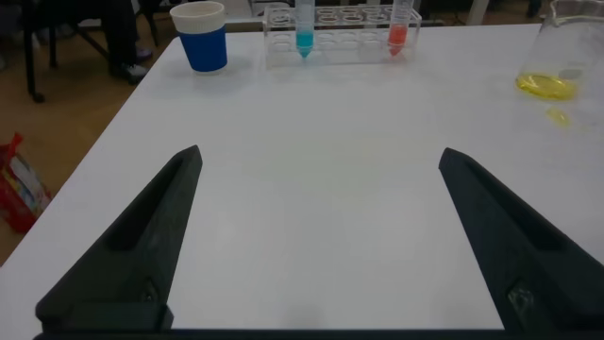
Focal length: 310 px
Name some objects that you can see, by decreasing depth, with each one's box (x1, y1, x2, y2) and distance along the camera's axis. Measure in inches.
clear test tube rack: [263, 5, 422, 68]; 21.1 in
tube with red liquid: [388, 0, 413, 57]; 17.7 in
tube with blue liquid: [295, 0, 315, 59]; 17.5 in
blue and white cup: [170, 1, 227, 75]; 16.7 in
glass beaker: [516, 0, 604, 100]; 14.2 in

